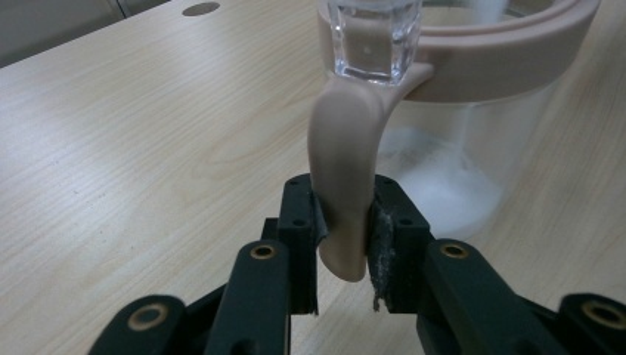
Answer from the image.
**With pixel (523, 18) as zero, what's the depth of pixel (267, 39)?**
Around 0.258 m

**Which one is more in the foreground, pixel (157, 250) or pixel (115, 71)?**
Pixel (157, 250)

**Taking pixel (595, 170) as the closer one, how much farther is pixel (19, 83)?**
Around 0.150 m

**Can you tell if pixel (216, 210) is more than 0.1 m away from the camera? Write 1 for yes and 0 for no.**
1

